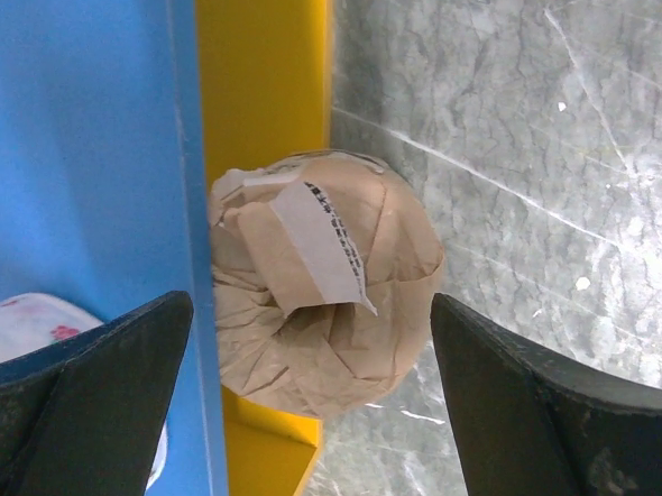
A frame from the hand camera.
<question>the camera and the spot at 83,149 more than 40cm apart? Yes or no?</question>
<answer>no</answer>
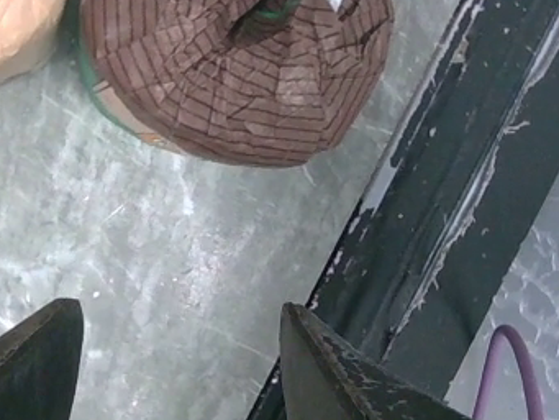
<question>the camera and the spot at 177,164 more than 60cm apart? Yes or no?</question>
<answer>no</answer>
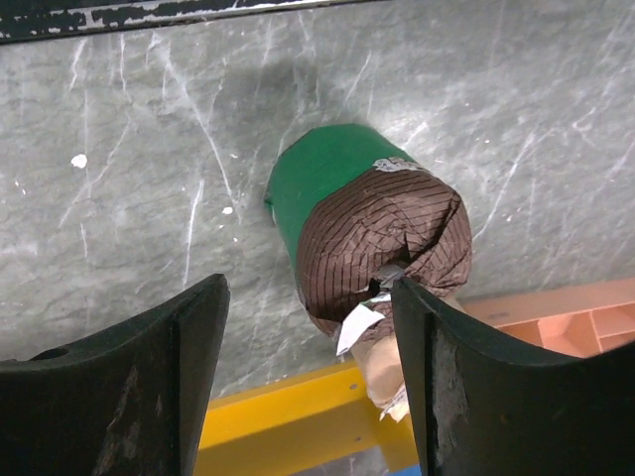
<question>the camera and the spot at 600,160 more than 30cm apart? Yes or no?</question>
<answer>yes</answer>
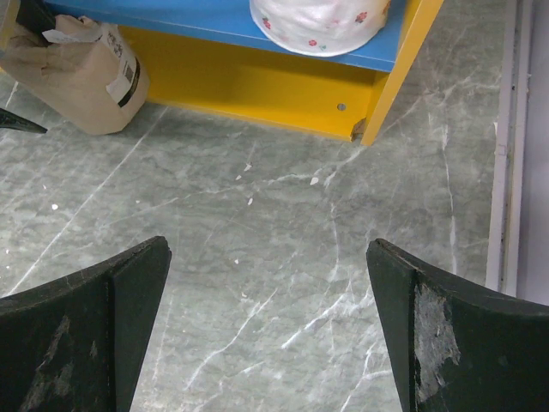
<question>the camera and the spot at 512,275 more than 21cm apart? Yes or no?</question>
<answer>yes</answer>
